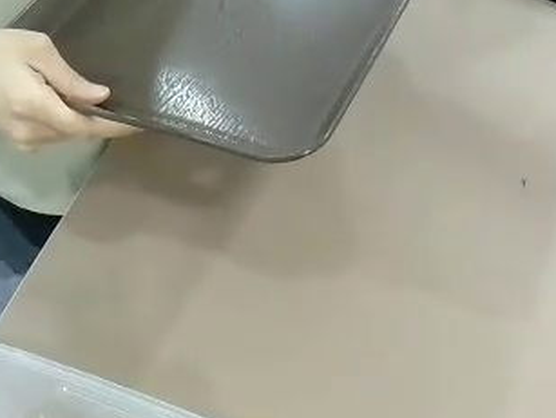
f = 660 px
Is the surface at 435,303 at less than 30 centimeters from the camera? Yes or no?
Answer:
No.
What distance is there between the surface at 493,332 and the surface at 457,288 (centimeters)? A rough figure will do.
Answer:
5 centimeters.
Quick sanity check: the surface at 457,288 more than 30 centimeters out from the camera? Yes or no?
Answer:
Yes.
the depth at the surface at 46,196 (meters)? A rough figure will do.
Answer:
0.72 meters.
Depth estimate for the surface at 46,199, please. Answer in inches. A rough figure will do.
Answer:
29 inches.
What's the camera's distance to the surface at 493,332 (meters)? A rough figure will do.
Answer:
0.55 meters.
